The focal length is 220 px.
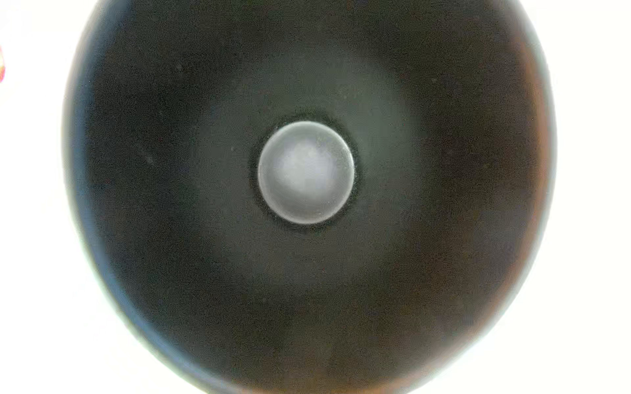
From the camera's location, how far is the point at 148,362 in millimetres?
161

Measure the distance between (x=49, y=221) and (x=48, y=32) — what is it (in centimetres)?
12.8

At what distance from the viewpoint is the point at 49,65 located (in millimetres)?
158

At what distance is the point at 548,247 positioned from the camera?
14.9 centimetres

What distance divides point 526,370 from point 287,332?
18.7 centimetres

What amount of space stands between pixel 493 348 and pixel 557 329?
43 millimetres

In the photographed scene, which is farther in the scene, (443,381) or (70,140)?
(443,381)

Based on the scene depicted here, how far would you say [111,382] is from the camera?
16.5 centimetres

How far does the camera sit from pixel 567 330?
0.150 meters

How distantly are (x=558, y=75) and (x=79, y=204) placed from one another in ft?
0.831

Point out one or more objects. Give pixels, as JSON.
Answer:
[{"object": "black cup", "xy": [307, 171]}]

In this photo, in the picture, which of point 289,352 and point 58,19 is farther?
point 58,19

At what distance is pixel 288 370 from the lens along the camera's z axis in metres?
0.062

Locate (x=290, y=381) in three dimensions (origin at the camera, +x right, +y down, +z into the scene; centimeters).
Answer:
(-0.5, 4.7, 5.9)

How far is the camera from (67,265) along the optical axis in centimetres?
16.3

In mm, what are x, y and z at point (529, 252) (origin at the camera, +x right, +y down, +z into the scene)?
(70, 17, 69)

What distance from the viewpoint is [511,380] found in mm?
154
